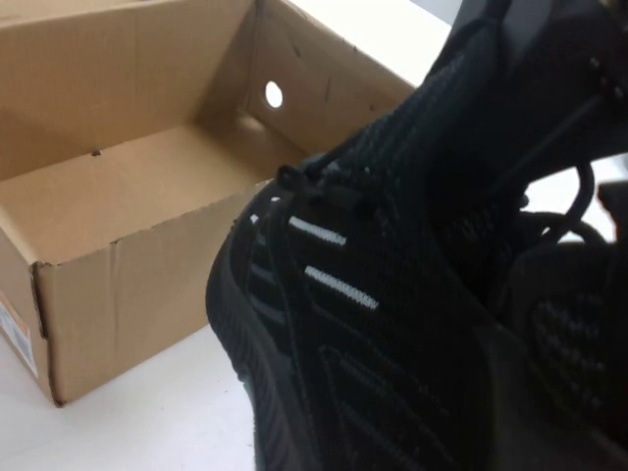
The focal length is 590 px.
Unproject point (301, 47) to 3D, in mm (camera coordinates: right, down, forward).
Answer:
(-7, -170, 505)

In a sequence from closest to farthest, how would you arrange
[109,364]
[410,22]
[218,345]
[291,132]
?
[109,364] < [218,345] < [291,132] < [410,22]

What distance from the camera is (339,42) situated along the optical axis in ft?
1.559

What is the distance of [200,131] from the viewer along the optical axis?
56.8 centimetres

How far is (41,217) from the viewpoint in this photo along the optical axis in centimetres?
45.1

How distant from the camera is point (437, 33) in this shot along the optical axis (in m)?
0.860

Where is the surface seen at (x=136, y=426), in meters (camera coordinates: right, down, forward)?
(-0.105, 0.108, 0.362)

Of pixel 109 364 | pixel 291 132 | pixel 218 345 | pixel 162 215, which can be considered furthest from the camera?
pixel 291 132

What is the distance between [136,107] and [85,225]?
4.91 inches

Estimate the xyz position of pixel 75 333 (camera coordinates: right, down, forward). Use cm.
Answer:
(-12.0, 4.3, 30.5)

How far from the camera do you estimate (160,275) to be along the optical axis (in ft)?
1.060

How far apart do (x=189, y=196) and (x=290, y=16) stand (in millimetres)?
173

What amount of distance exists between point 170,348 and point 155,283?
3.58 inches

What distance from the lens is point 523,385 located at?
88 millimetres

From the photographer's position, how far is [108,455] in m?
0.347

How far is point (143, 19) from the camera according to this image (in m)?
0.473

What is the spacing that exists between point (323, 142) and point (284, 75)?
0.228 feet

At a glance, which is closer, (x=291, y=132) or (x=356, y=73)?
(x=356, y=73)

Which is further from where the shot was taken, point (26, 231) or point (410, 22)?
point (410, 22)

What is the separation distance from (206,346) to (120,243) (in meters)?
0.147

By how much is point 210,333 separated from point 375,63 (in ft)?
0.782

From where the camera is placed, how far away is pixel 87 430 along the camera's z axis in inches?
13.96

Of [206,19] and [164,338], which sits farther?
[206,19]
